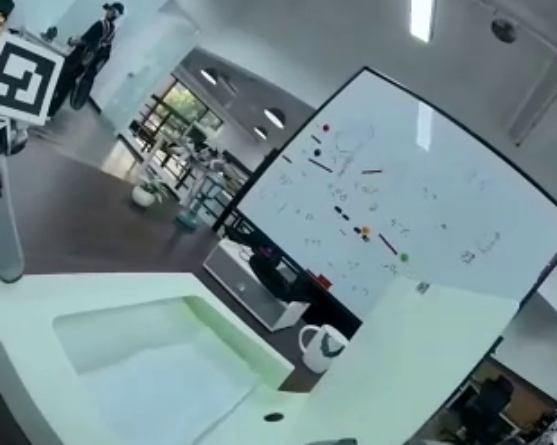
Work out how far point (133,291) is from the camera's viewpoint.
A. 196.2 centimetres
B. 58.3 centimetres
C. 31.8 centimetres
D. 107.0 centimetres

C

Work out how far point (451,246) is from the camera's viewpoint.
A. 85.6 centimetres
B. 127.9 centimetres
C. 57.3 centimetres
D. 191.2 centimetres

A

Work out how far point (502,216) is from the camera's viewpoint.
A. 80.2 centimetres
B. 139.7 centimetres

A

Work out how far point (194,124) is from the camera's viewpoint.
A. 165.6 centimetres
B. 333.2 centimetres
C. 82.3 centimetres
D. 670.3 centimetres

B

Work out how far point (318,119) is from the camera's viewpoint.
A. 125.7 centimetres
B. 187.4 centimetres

A

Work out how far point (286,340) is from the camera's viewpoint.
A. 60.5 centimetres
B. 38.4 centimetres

A

